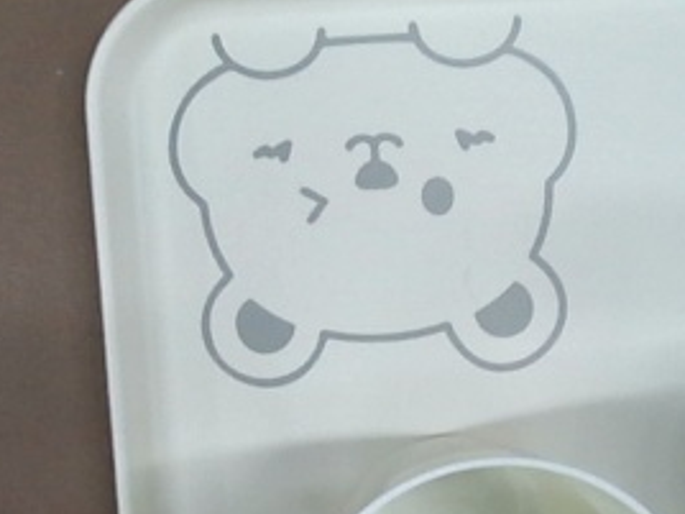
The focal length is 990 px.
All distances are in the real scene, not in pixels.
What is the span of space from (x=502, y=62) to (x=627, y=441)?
103 mm

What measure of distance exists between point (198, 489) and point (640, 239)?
132 millimetres

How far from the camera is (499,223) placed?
256 millimetres

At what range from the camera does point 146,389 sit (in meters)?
0.255

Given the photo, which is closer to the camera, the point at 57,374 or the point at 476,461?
the point at 476,461

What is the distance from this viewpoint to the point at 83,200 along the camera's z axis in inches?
10.23

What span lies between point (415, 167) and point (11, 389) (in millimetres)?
120

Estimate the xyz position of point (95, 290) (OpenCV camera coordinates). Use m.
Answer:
(-0.064, 0.009, 0.259)

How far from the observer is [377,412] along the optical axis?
25.6cm

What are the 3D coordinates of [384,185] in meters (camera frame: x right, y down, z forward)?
(0.011, -0.018, 0.257)

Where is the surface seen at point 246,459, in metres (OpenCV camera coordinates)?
(-0.025, 0.053, 0.256)

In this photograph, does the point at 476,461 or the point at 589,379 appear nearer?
the point at 476,461

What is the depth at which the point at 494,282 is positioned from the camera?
256mm

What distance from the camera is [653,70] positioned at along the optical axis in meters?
0.257

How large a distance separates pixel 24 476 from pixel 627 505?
6.08 inches

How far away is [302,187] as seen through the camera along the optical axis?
25.7 centimetres

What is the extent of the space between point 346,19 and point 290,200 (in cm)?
4.8

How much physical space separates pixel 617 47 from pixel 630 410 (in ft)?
0.307

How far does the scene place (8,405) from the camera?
0.850 ft

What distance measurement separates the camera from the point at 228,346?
0.840ft
